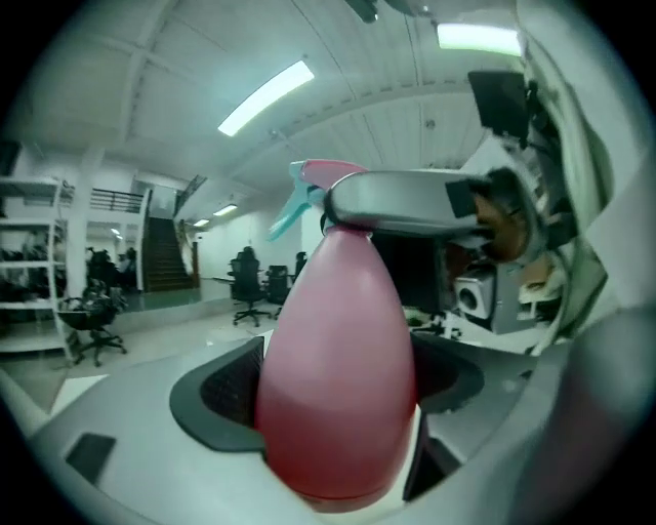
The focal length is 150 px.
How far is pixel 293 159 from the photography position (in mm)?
2374

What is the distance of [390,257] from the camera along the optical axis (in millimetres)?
120

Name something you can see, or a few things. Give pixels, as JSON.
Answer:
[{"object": "pink bottle", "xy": [339, 391]}]

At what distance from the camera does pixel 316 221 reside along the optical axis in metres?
2.359
